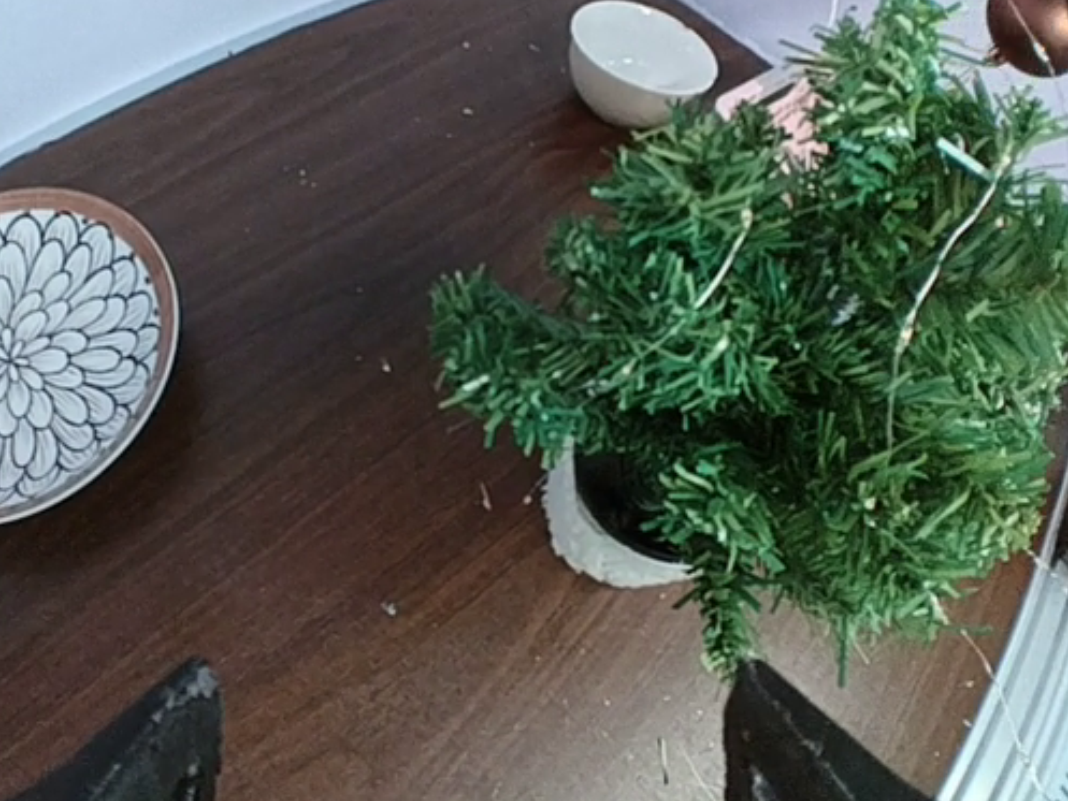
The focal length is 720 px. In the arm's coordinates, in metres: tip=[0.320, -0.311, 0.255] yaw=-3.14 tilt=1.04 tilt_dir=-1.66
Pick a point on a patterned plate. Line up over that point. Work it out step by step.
Patterned plate: at (7, 351)
Going straight down, the gripper lands at: (389, 751)
Error right in the picture ≈ -0.228 m
Error up in the picture ≈ 0.176 m
Picture right, in the arm's axes = (cos(yaw), sin(yaw)) = (cos(-3.14), sin(-3.14)) = (-1.000, -0.002)
Picture up, in the arm's axes = (-sin(yaw), cos(yaw)) = (0.002, -1.000)
Move = error right · picture right + error up · picture up = -0.228 · (-1.000, -0.002) + 0.176 · (0.002, -1.000) = (0.228, -0.176) m
Target = tip + move = (0.320, -0.311) + (0.228, -0.176) = (0.548, -0.487) m
Distance to move = √(0.228² + (-0.176)²) = 0.288 m
Lined up before moving (within 0.02 m)? 0.288 ≥ 0.02, so no
